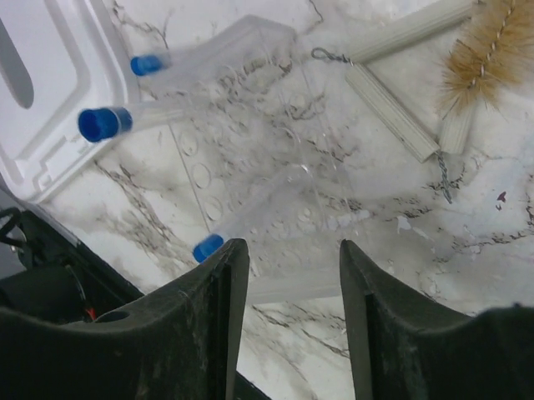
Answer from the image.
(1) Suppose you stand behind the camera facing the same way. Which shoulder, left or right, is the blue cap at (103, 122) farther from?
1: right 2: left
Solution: 1
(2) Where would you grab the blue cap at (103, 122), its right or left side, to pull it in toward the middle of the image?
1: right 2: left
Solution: 1
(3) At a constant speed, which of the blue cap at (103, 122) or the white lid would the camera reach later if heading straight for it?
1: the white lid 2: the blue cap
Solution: 1
